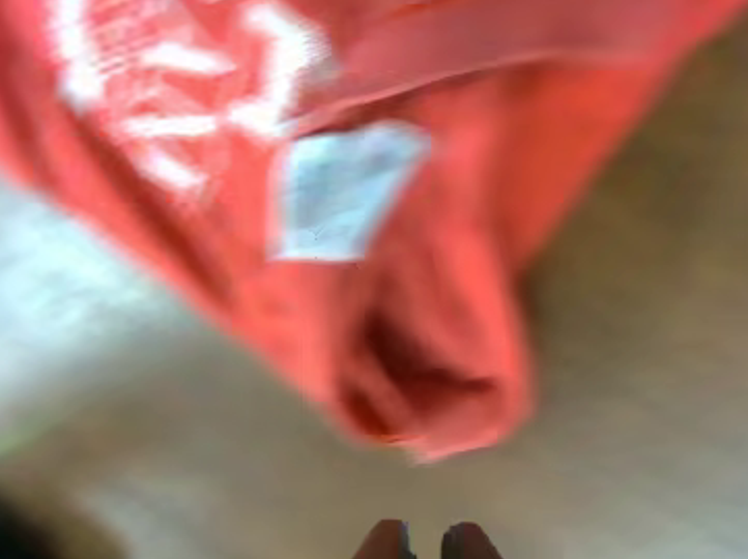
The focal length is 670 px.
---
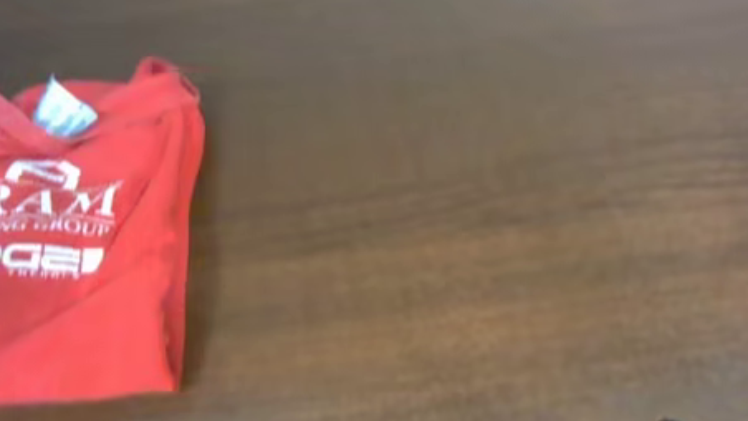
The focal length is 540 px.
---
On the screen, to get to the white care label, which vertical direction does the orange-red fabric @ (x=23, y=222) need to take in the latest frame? Up
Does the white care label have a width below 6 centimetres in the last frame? Yes
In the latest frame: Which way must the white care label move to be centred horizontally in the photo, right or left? Right
